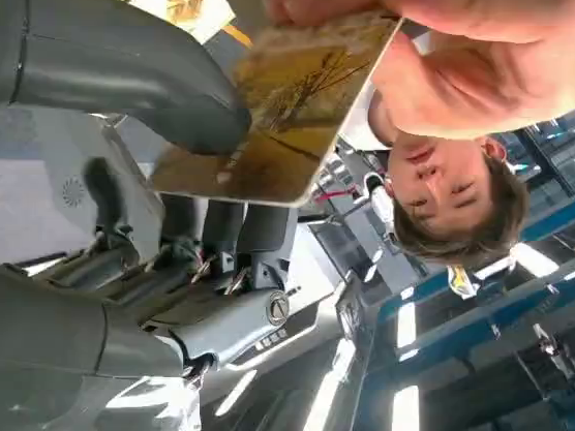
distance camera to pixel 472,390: 3.26 meters
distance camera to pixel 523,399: 3.12 meters
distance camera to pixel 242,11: 0.33 meters
